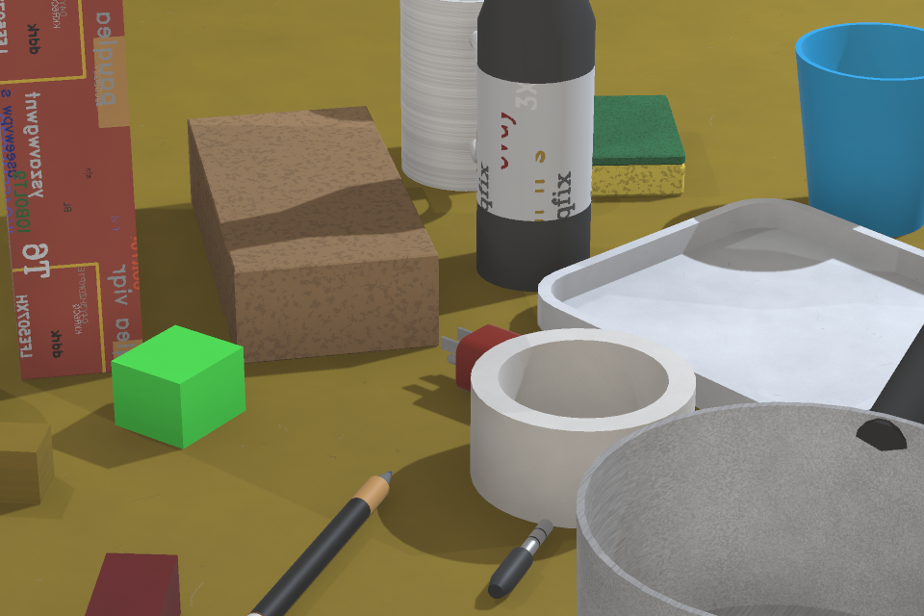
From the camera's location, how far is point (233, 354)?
1.19m

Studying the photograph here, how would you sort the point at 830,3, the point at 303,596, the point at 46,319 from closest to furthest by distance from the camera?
1. the point at 303,596
2. the point at 46,319
3. the point at 830,3

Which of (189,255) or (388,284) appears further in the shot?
(189,255)

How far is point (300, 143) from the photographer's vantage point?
1.38 metres

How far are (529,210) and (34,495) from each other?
31.6 cm

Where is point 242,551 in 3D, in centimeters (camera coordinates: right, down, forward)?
(-9.4, 10.4, 109.7)

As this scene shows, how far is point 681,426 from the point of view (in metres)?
1.01

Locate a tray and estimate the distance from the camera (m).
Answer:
(757, 302), 1.313 m

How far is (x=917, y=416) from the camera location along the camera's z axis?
1.01 m

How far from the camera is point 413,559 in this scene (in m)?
1.09

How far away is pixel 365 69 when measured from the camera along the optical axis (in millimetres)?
1628

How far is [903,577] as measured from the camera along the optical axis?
1.03 metres

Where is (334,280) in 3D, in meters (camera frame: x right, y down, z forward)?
(-0.062, -0.013, 1.247)

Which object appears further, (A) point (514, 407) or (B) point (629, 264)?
(B) point (629, 264)

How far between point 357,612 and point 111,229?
0.26m

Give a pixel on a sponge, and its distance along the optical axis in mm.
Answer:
(636,147), 1443 mm

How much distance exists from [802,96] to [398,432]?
334 millimetres

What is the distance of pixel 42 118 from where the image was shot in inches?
46.66

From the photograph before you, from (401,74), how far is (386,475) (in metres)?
0.38
